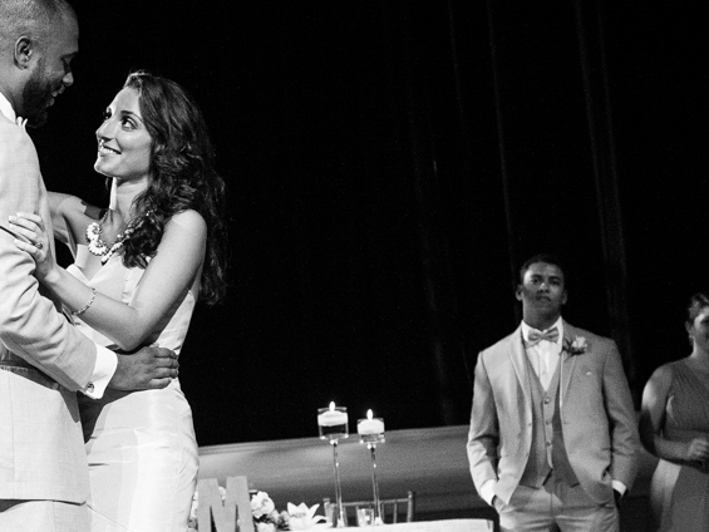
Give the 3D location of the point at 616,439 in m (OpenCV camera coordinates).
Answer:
(0.97, 0.65, 6.61)

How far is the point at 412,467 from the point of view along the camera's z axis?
7.80m

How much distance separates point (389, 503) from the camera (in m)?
6.30

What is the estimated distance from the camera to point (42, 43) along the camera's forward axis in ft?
9.83

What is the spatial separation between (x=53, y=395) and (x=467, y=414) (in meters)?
5.86

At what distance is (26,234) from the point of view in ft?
9.19

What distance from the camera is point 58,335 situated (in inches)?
110

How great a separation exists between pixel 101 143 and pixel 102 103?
5865 mm

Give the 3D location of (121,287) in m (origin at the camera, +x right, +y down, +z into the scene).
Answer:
(-0.45, 0.04, 3.36)

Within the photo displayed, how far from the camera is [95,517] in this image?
125 inches

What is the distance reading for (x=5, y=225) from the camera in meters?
2.80

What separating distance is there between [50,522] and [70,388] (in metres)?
0.23

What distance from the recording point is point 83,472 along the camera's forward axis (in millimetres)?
2928

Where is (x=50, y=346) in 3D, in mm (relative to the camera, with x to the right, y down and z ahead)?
(-486, 129, 2775)

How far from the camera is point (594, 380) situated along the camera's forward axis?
659cm

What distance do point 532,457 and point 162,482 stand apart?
11.7 feet

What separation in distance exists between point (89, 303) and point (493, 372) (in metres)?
3.86
